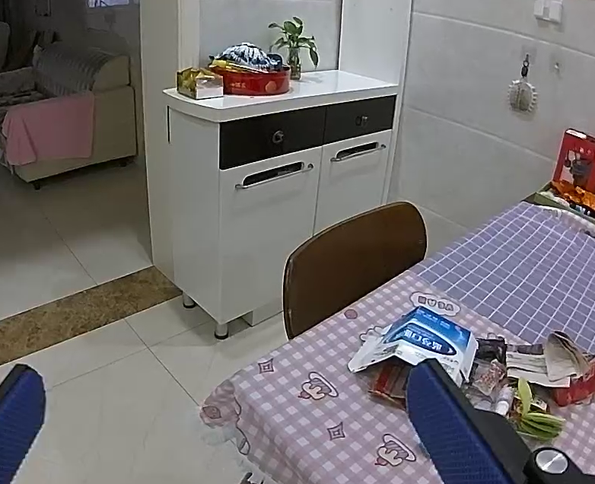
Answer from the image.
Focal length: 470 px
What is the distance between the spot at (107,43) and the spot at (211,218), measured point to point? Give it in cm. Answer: 238cm
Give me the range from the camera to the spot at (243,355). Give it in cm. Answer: 169cm
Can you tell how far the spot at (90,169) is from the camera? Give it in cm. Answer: 308cm
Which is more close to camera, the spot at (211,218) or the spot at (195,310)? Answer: The spot at (211,218)
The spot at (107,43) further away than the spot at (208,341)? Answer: Yes
